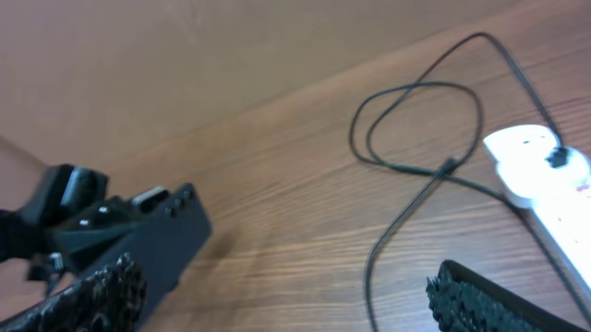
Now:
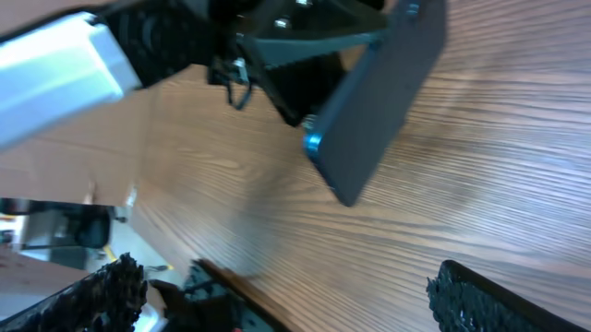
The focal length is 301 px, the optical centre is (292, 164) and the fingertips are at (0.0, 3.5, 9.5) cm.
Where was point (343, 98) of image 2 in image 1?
[106, 256]
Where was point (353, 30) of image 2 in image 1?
[125, 222]
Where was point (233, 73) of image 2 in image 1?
[48, 264]
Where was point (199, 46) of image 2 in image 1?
[21, 245]
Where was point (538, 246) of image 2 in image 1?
out of view
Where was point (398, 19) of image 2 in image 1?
[155, 216]
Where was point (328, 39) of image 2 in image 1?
[109, 228]
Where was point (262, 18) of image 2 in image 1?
[73, 220]
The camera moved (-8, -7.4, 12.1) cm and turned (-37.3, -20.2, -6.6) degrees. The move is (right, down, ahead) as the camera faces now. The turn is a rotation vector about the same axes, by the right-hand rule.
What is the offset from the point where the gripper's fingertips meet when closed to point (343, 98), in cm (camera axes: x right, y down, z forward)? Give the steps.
Match in image 1: (106, 256)
Lens distortion: small
Without the rotation = (106, 256) rotated by (37.3, 20.2, 6.6) degrees = (232, 37)
Disparity in x = 232 - 343 = -111 px
Pixels from centre = 232 - 292 = -60 px
Depth = (focal length × move right - pixels from centre × move ahead) / disparity = (301 × (-8) - (-60) × 12.1) / (-111) = (-2408 - (-726)) / (-111) = -1682 / (-111) = 15.2 cm
Right of the camera = (x - centre x) × depth / focal length = (343 - 292) × 15.2 / 301 = 2.6 cm
Down from the camera = (y - centre y) × depth / focal length = (98 - 164) × 15.2 / 301 = -3.3 cm
Offset = (right, down, depth) - fingertips = (2.6, -3.3, 15.2) - (0.0, 3.5, 9.5) = (2.6, -6.8, 5.7) cm
Between the fingers? no
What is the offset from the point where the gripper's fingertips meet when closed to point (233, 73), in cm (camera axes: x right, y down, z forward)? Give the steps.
Match in image 1: (48, 264)
Lens distortion: small
Without the rotation = (48, 264) rotated by (37.3, 20.2, 6.6) degrees = (189, 40)
Disparity in x = 189 - 233 = -44 px
Pixels from centre = 189 - 292 = -103 px
Depth = (focal length × move right - pixels from centre × move ahead) / disparity = (301 × (-8) - (-103) × 12.1) / (-44) = (-2408 - (-1246.3)) / (-44) = -1161.7 / (-44) = 26.4 cm
Right of the camera ≈ -5.3 cm
Down from the camera ≈ -8.1 cm
Offset = (right, down, depth) - fingertips = (-5.3, -8.1, 26.4) - (0.0, 3.5, 9.5) = (-5.3, -11.6, 16.9) cm
Between the fingers? no
